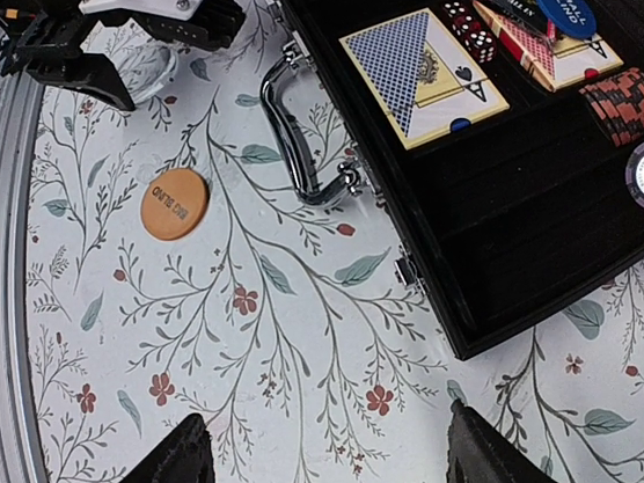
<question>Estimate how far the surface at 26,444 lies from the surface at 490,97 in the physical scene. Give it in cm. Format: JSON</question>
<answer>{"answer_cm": 38.6}</answer>
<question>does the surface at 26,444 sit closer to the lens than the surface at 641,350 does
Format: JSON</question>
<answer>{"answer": false}</answer>
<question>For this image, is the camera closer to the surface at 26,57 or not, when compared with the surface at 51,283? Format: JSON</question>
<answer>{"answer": true}</answer>
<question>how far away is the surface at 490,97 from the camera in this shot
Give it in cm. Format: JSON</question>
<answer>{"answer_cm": 18.9}</answer>
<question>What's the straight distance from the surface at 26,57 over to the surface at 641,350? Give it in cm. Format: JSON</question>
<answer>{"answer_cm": 41.4}</answer>
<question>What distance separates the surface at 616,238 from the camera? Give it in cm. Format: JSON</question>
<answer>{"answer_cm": 17.0}</answer>
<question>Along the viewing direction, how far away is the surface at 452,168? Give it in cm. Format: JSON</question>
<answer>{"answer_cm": 19.5}</answer>
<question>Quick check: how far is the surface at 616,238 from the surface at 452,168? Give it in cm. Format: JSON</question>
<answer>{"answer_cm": 10.0}</answer>
